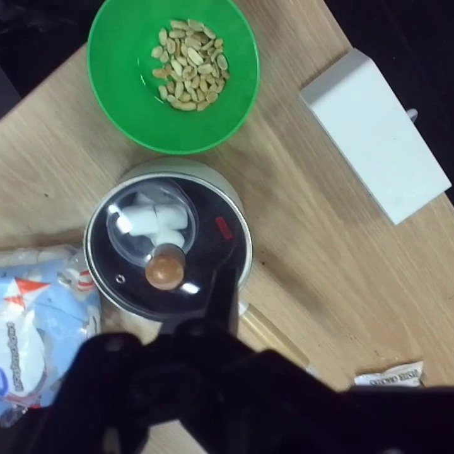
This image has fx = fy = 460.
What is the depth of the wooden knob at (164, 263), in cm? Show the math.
True size ≈ 4.1 cm
Edge pixels: (164, 244), (164, 290)
Apparent size = 290 - 244 = 46 px
Depth = focal length · true size / apparent size = 460 · 4.1 / 46 = 41.0 cm
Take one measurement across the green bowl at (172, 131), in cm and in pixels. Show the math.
True size ≈ 15.4 cm
Edge pixels: (89, 77), (258, 77)
Apparent size = 258 - 89 = 169 px
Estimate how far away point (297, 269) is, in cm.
59.2
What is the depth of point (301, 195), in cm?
55.7
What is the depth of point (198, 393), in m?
0.114
